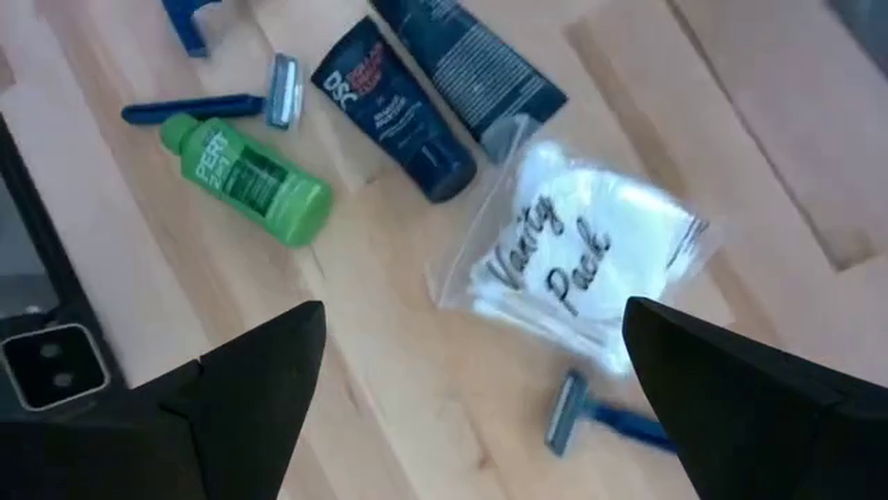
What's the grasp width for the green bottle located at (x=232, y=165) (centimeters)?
3.3 cm.

